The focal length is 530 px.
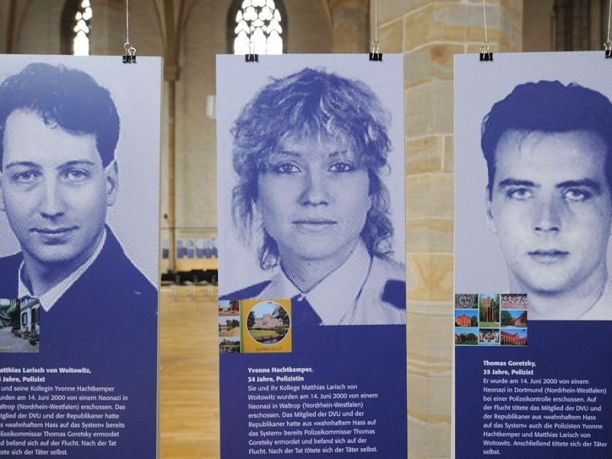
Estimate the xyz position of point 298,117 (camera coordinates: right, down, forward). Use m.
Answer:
(-0.04, -0.59, 2.83)

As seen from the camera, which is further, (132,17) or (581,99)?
(132,17)

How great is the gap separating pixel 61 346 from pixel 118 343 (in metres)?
0.29

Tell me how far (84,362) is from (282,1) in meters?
16.9

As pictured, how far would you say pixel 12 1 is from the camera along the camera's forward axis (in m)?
16.8

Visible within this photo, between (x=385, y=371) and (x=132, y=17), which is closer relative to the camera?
(x=385, y=371)

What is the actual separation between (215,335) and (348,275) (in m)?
7.65

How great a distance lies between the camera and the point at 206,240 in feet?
57.0

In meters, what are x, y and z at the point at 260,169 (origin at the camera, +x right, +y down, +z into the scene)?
(-0.24, -0.32, 2.82)

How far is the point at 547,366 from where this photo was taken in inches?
110

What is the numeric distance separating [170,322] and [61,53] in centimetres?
1058

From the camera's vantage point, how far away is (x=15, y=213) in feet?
9.02

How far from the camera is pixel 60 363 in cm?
275

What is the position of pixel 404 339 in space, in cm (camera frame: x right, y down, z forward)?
(53, 59, 285)

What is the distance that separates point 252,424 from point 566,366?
66.1 inches

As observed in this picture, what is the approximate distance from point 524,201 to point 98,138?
7.40 ft

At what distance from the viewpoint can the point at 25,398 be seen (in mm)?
2742

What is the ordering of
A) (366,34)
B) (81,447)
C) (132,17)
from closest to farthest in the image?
(81,447)
(366,34)
(132,17)

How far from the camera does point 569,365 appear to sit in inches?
110

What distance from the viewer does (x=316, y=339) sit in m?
2.84

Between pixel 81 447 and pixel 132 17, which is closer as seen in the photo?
pixel 81 447

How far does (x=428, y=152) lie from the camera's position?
3312 millimetres

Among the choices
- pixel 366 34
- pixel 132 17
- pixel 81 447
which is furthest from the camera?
pixel 132 17
